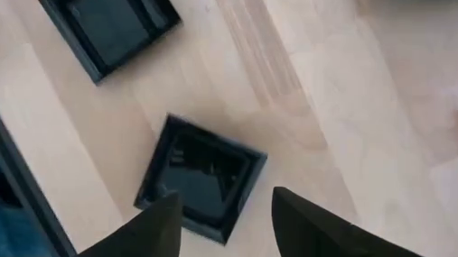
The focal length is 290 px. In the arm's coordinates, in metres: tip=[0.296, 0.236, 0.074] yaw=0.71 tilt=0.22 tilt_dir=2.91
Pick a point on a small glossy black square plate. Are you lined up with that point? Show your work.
Small glossy black square plate: at (201, 177)
Where the gripper would land: (229, 159)
Error right in the picture ≈ -0.016 m
Error up in the picture ≈ -0.011 m
Picture right, in the arm's axes = (cos(yaw), sin(yaw)) = (cos(0.71), sin(0.71)) = (0.758, 0.652)
Picture up, in the arm's axes = (-sin(yaw), cos(yaw)) = (-0.652, 0.758)
Move = error right × picture right + error up × picture up = -0.016 × (0.758, 0.652) + (-0.011) × (-0.652, 0.758) = (-0.005, -0.019) m
Goal = tip + move = (0.296, 0.236) + (-0.005, -0.019) = (0.291, 0.217) m
Distance to move = √((-0.005)² + (-0.019)²) = 0.01965 m
Lined up (within 0.02 m)? 0.01965 < 0.02, so yes
